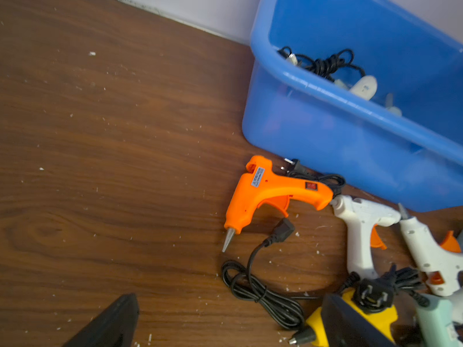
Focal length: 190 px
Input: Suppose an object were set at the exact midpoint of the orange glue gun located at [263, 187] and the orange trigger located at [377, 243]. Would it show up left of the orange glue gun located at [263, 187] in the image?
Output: No.
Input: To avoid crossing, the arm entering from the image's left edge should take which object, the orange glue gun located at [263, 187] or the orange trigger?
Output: The orange glue gun.
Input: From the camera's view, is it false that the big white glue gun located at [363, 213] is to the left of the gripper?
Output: Yes.
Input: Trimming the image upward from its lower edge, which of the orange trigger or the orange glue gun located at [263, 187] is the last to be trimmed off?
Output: The orange glue gun.
